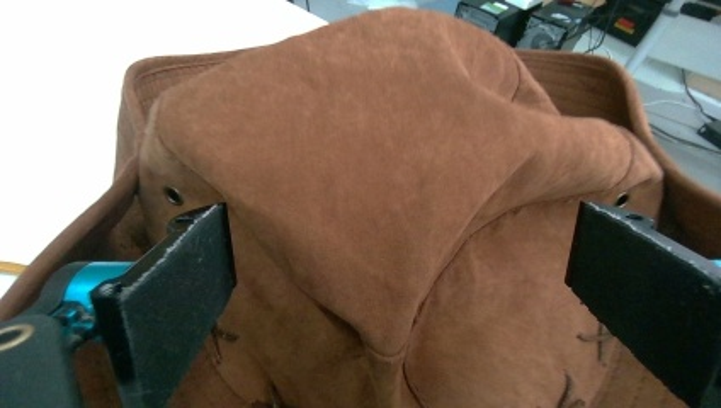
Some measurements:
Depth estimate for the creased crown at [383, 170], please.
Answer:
approx. 8.4 cm
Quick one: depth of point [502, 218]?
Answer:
approx. 12.8 cm
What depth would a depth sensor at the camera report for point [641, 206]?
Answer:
approx. 15.2 cm
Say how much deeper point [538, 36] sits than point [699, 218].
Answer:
approx. 120.4 cm
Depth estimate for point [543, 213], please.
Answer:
approx. 13.7 cm
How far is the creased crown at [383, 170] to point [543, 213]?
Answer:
approx. 8.2 cm
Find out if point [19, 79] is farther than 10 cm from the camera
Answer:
yes
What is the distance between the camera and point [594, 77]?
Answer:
approx. 21.1 cm
